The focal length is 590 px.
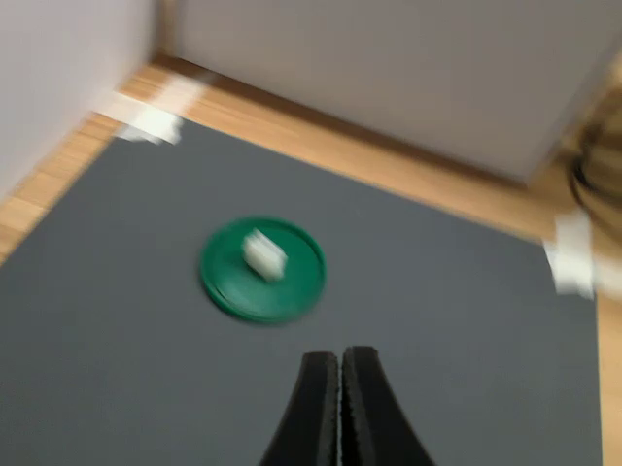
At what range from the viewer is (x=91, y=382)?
34.7 cm

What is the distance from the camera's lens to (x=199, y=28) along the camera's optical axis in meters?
0.616

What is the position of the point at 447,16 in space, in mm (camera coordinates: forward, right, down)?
(536, 123, -195)

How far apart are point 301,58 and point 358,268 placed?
26.5 cm

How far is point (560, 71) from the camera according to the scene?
54.0 cm

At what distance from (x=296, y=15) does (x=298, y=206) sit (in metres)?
0.212

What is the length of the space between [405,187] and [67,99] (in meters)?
0.306

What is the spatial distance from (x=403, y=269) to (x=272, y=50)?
0.949 ft

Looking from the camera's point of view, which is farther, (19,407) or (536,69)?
(536,69)

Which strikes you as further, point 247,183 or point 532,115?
point 532,115

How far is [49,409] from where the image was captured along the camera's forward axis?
1.111ft

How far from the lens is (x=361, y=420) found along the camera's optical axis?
0.143 meters

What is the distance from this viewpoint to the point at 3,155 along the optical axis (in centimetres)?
44.3

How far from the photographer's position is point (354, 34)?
1.878 feet

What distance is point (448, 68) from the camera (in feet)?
1.863

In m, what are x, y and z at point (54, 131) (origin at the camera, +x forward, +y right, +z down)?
(0.493, -0.213, -0.084)

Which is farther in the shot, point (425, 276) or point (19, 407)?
point (425, 276)

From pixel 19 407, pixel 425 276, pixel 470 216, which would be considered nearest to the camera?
pixel 19 407

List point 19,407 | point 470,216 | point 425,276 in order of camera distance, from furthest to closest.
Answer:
point 470,216, point 425,276, point 19,407

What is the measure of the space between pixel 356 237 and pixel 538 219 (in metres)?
0.202

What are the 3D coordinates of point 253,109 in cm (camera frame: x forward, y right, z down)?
(59.3, -5.9, -12.4)

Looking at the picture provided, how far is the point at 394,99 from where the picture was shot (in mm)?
605

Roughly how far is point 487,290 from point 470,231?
0.215ft
